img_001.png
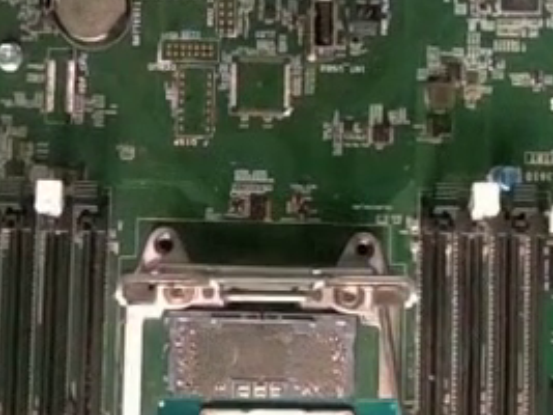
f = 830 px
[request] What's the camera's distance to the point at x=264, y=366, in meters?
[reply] About 0.229 m
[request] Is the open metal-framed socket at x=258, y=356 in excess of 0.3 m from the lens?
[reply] No
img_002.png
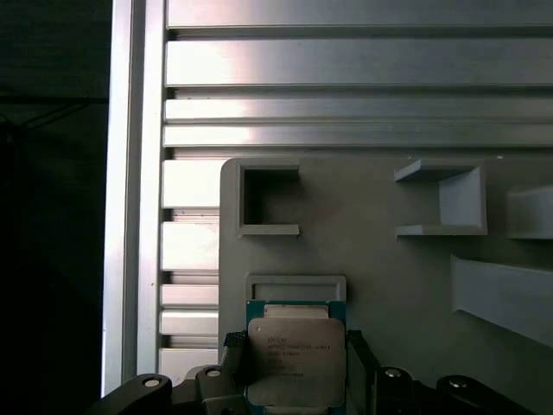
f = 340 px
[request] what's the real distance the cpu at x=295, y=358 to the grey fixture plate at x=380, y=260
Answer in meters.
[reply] About 0.088 m
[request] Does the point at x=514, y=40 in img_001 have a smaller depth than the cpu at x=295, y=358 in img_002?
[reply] No
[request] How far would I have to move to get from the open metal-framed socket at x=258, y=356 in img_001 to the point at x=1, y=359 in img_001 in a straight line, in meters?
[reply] About 0.071 m
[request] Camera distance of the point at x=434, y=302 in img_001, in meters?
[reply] About 0.232 m
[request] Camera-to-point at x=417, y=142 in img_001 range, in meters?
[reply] About 0.235 m
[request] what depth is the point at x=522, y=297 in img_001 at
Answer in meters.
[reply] About 0.231 m
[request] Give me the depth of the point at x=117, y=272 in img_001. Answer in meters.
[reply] About 0.229 m
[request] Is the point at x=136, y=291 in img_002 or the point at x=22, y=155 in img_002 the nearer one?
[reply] The point at x=136, y=291 in img_002
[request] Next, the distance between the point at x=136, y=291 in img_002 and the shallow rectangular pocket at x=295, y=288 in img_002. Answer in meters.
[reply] About 0.104 m
